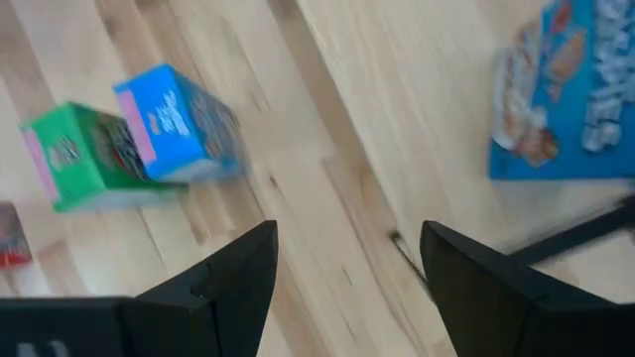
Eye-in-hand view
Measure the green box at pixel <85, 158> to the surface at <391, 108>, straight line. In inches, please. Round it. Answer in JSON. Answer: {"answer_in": 8}
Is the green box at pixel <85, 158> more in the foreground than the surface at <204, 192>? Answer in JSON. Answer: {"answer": true}
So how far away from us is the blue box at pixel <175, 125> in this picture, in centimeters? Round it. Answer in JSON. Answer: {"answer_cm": 22}
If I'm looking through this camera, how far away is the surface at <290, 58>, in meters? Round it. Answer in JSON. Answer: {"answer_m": 0.33}
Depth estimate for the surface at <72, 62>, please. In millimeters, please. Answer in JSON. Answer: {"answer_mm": 355}
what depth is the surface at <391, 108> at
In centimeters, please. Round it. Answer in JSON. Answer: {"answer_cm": 18}
